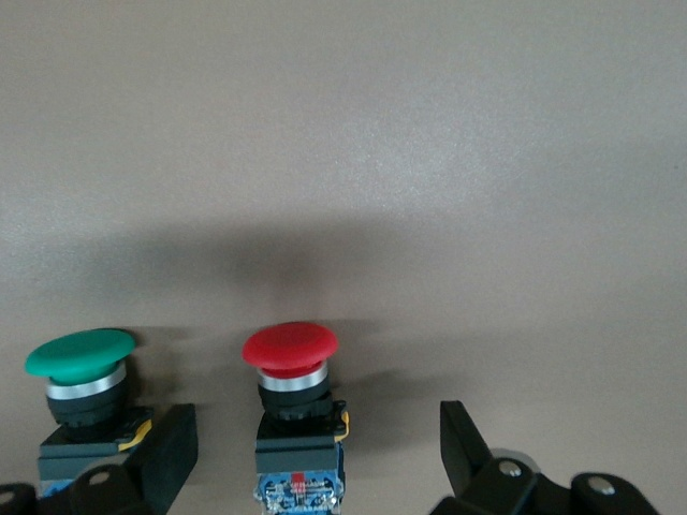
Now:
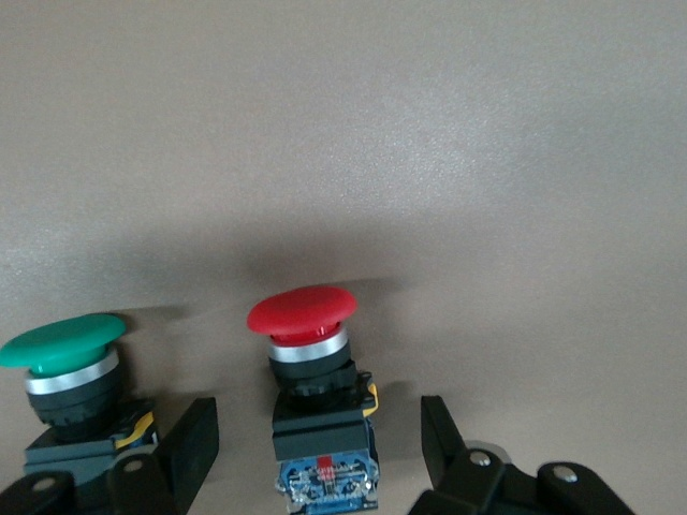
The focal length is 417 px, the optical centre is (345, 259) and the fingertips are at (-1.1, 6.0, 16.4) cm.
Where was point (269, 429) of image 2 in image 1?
[253, 443]
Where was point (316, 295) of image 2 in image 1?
[304, 334]
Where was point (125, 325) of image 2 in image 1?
[134, 342]
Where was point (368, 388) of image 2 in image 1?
[341, 417]
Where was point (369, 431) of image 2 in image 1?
[340, 453]
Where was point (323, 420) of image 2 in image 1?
[299, 442]
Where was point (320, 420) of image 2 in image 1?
[297, 441]
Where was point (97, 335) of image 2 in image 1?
[109, 352]
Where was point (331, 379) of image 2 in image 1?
[309, 407]
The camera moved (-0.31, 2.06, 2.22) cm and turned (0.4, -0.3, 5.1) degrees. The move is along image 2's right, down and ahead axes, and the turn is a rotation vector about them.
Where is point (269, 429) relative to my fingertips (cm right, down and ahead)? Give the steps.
Match in image 1: (253, 443)
Lens distortion: small
With the camera's turn undone = (253, 443) rotated by (-0.4, 0.3, -5.1) degrees = (272, 454)
Parallax in y = 454 - 429 = 25 px
Pixels from centre = 454 - 259 = 195 px
Depth = (focal length * move down - pixels from centre * move ahead) / parallax = (417 * 2.06 - 195 * 2.22) / 25 = (859.02 - 432.9) / 25 = 426.12 / 25 = 17.0 cm
Right of the camera = (x - centre x) * depth / focal length = (269 - 345) * 17.0 / 417 = -3.1 cm
Down from the camera = (y - centre y) * depth / focal length = (429 - 259) * 17.0 / 417 = 6.9 cm
From the fingertips = (right, down, depth) - fingertips = (-3.1, 6.9, 17.0) - (-1.1, 6.0, 16.4) = (-2.0, 0.9, 0.6) cm
Would the fingertips close on that exact spot? maybe
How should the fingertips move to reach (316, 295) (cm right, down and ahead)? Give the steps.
Match in image 1: (304, 334)
Lens distortion: small
With the camera's turn undone = (304, 334) rotated by (-0.4, 0.3, -5.1) degrees = (313, 340)
Parallax in y = 340 - 295 = 45 px
Pixels from centre = 340 - 259 = 81 px
Depth = (focal length * move down - pixels from centre * move ahead) / parallax = (417 * 2.06 - 81 * 2.22) / 45 = (859.02 - 179.82) / 45 = 679.2 / 45 = 15.1 cm
Right of the camera = (x - centre x) * depth / focal length = (316 - 345) * 15.1 / 417 = -1.1 cm
Down from the camera = (y - centre y) * depth / focal length = (295 - 259) * 15.1 / 417 = 1.3 cm
From the fingertips = (right, down, depth) - fingertips = (-1.1, 1.3, 15.1) - (-1.1, 6.0, 16.4) = (0.0, -4.7, -1.3) cm
Would the fingertips close on that exact spot? no
